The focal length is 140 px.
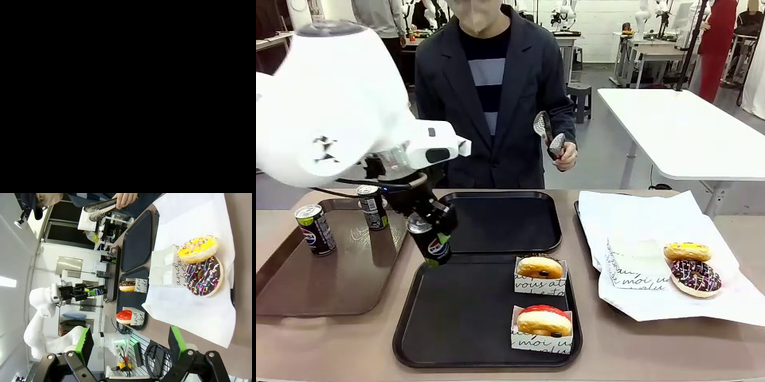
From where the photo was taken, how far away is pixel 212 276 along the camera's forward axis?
24.6cm

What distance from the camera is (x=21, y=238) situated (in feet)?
7.168

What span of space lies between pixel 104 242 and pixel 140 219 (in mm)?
1881

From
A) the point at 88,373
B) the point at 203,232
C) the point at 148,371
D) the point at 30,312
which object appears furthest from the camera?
the point at 30,312

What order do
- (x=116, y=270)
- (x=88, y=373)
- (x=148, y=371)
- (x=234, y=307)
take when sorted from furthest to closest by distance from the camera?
(x=116, y=270)
(x=148, y=371)
(x=234, y=307)
(x=88, y=373)

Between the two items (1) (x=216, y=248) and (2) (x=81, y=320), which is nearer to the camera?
(1) (x=216, y=248)

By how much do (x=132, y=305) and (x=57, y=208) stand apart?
398.6cm

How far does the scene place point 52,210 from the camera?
315.7 centimetres

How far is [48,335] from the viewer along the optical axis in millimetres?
3173

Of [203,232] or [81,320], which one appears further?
[81,320]

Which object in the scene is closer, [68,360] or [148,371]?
[68,360]

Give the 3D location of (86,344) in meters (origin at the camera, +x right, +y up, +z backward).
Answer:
(-0.033, -0.044, -0.109)

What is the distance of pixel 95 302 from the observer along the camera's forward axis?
3568mm

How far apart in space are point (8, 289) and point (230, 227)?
3.038 meters

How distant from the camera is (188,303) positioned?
1.088ft

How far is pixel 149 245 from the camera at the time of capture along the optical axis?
0.563 metres

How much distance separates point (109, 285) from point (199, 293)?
2.538 ft

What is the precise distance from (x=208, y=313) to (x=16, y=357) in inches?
139.27

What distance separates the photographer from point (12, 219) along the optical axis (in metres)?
1.681

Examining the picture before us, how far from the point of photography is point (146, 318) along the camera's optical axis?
52.3 cm

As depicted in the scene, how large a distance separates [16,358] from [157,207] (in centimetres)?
356.8

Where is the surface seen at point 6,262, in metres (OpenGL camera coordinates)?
(-2.115, 0.489, -1.833)

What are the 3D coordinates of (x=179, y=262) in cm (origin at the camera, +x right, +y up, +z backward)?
(13.5, 7.2, -34.1)
